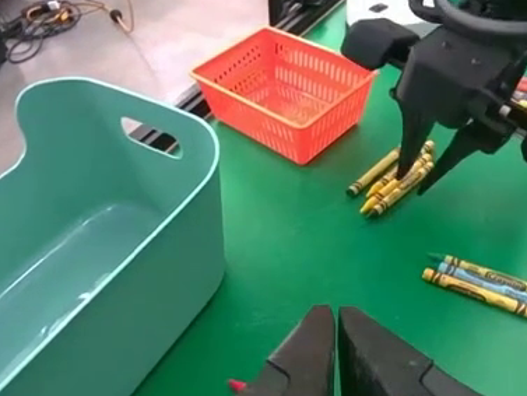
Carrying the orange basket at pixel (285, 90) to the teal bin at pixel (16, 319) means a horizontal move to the left in the frame.
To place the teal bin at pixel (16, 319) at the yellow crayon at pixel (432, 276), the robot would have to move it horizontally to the right in the image.
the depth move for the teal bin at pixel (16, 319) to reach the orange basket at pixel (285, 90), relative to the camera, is farther
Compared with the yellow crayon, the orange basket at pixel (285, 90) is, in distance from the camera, farther.
